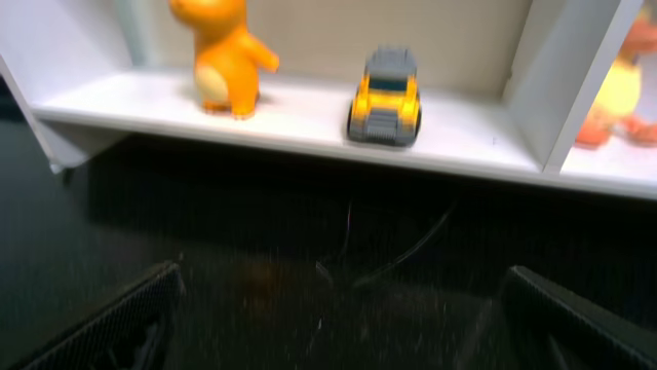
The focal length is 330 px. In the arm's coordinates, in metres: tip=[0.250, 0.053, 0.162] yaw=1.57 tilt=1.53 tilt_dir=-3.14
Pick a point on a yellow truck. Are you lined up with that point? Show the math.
Yellow truck: pixel (386, 109)
Where the gripper would land if lowered straight down: below the picture
Error right in the picture ≈ 0.039 m
Error up in the picture ≈ 0.199 m
Picture right, in the arm's axes = (cos(yaw), sin(yaw)) = (cos(1.57), sin(1.57)) = (0.001, 1.000)
Picture up, in the arm's axes = (-sin(yaw), cos(yaw)) = (-1.000, 0.001)
Move = error right * picture right + error up * picture up = 0.039 * (0.001, 1.000) + 0.199 * (-1.000, 0.001) = (-0.199, 0.039) m
Target = tip + move = (0.250, 0.053) + (-0.199, 0.039) = (0.051, 0.092) m
Distance to move = sqrt((-0.199)^2 + 0.039^2) = 0.203 m
Lined up (within 0.02 m)? 0.203 >= 0.02, so no
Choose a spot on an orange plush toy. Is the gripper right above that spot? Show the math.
Orange plush toy: pixel (231, 52)
Where the gripper would land if lowered straight down: below the picture
Error right in the picture ≈ -0.103 m
Error up in the picture ≈ 0.259 m
Picture right, in the arm's axes = (cos(yaw), sin(yaw)) = (cos(1.57), sin(1.57)) = (0.001, 1.000)
Picture up, in the arm's axes = (-sin(yaw), cos(yaw)) = (-1.000, 0.001)
Move = error right * picture right + error up * picture up = -0.103 * (0.001, 1.000) + 0.259 * (-1.000, 0.001) = (-0.259, -0.103) m
Target = tip + move = (0.250, 0.053) + (-0.259, -0.103) = (-0.009, -0.050) m
Distance to move = sqrt((-0.259)^2 + (-0.103)^2) = 0.279 m
Lined up (within 0.02 m)? 0.279 >= 0.02, so no
